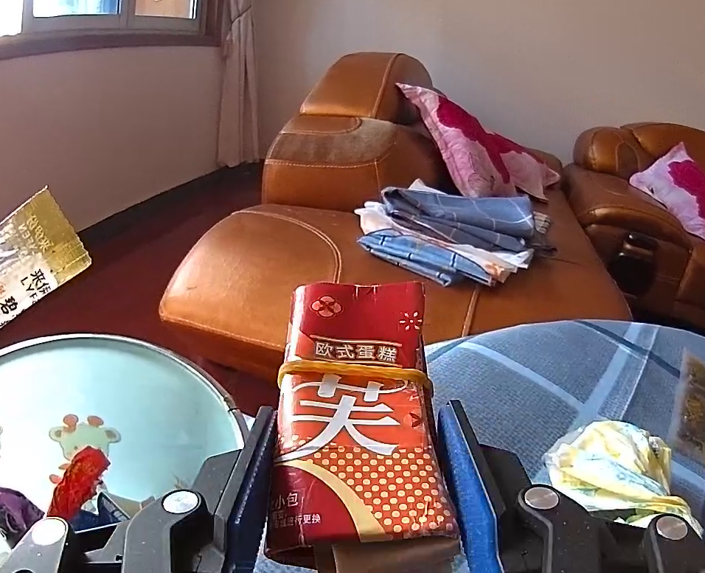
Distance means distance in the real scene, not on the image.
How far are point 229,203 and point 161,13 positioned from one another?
114.0 cm

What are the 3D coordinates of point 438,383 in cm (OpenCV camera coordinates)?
(5.0, 5.7, 26.1)

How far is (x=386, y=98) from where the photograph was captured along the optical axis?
1.355m

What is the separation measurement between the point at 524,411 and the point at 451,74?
8.129 feet

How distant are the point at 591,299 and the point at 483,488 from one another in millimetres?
924

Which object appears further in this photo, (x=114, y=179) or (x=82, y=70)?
(x=114, y=179)

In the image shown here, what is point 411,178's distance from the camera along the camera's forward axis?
128.1 cm

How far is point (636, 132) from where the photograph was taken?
194.9 cm

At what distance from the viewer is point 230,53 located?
2256 millimetres

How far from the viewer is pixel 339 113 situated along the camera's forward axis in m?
1.318

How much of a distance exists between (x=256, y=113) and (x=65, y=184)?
4.450 feet

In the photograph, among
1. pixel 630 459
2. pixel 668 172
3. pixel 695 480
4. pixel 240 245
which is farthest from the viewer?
pixel 668 172

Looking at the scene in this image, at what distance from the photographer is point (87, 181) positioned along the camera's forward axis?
5.390ft

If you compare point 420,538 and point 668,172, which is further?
point 668,172

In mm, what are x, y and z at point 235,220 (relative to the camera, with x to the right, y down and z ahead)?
(-279, -160, 1058)

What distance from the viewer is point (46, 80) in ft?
4.155

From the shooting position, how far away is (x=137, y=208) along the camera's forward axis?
198.7 centimetres

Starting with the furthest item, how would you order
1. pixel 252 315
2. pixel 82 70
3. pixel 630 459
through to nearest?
pixel 82 70
pixel 252 315
pixel 630 459

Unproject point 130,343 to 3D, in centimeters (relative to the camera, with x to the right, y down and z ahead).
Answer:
(-14.9, 3.7, 27.9)

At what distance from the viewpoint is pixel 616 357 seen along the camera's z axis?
0.298 meters

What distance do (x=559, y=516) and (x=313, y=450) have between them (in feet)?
0.186

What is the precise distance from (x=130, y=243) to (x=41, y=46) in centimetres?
96.4
